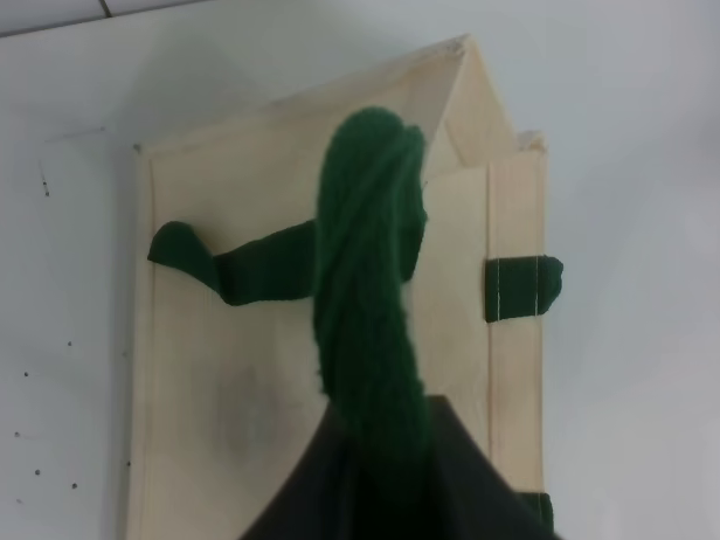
Depth estimate for pixel x=158, y=401, please.
0.42 metres.

What's the distance from my viewpoint to pixel x=127, y=497?
0.42 metres.

Camera distance of pixel x=161, y=103?
0.46 metres.

Would you say pixel x=572, y=181 sits under 0.62 metres away from the camera? Yes or no?
Yes.

Depth of pixel x=109, y=480 from the viewer?
0.42 metres.

depth of pixel x=569, y=158
0.47 metres.

